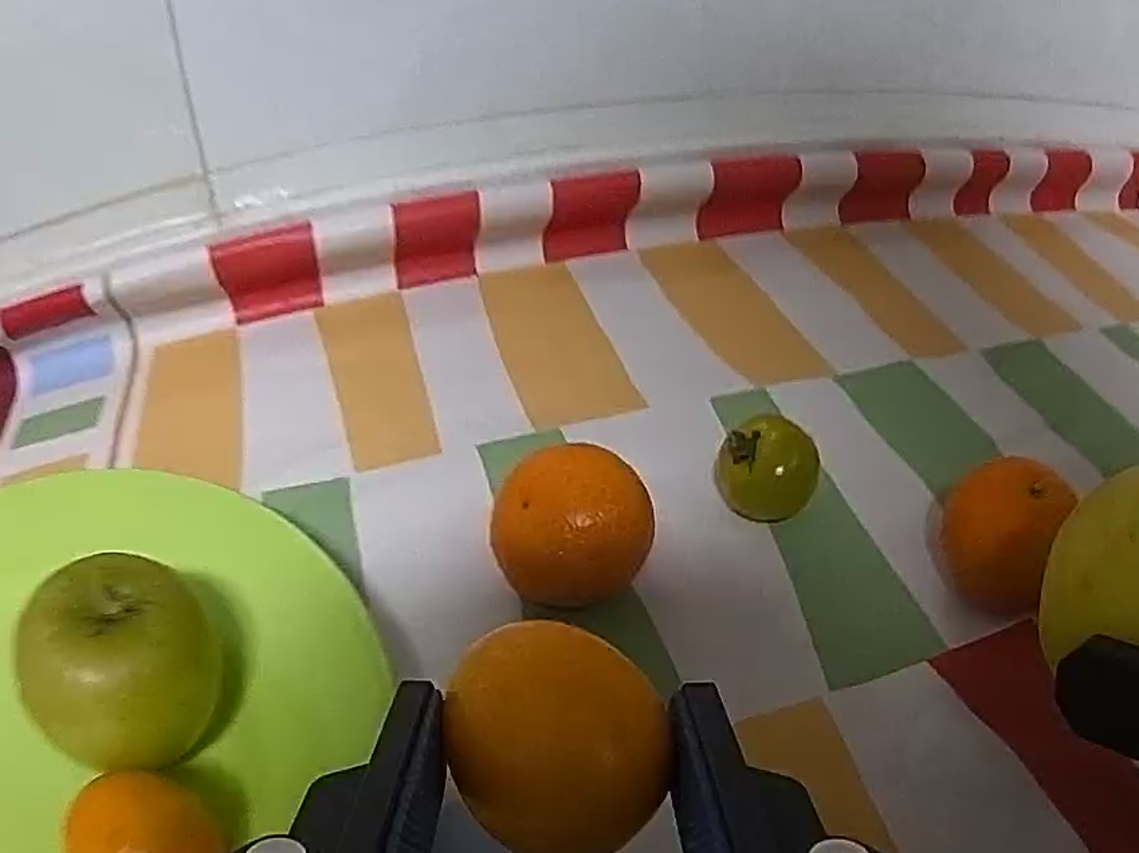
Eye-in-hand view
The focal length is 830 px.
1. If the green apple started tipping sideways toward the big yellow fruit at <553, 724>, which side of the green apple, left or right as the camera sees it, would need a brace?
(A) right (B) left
A
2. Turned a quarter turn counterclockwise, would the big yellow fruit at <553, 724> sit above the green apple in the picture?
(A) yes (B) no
A
